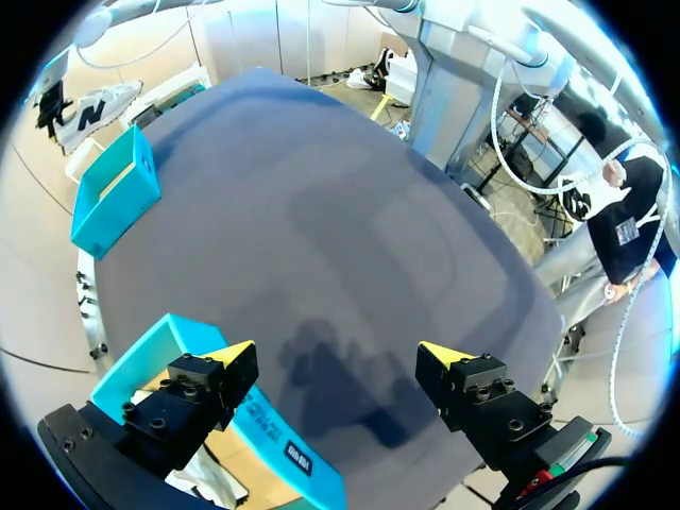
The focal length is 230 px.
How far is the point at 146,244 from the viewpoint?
0.408m

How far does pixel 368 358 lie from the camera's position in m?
0.352

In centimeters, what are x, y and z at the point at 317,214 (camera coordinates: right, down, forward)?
(-4.3, -9.5, 45.3)

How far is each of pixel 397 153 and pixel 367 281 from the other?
366 millimetres

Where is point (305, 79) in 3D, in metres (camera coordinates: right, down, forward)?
(-0.378, -2.103, 1.964)

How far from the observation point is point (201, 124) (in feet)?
1.927

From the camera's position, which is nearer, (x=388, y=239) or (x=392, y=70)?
(x=388, y=239)

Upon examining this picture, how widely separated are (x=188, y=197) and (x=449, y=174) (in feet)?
3.468

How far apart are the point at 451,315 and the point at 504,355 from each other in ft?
0.571

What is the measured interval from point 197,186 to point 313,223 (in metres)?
0.338

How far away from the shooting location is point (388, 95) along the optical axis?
200.6 cm

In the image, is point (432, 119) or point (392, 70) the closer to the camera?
point (432, 119)

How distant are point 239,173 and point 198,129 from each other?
360 millimetres

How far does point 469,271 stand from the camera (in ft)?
1.378

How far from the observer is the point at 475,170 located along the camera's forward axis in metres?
1.611

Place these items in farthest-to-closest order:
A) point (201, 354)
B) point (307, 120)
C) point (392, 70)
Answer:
point (392, 70), point (307, 120), point (201, 354)

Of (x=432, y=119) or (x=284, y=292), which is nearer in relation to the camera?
(x=284, y=292)

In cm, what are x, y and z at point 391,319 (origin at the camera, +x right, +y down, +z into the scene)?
(9.4, 10.4, 37.9)

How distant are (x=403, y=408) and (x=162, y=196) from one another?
0.758 m

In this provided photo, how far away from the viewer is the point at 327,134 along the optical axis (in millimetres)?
556

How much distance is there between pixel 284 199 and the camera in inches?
18.26

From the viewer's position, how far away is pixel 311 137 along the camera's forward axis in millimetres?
549

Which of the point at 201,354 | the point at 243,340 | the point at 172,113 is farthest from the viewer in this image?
the point at 172,113
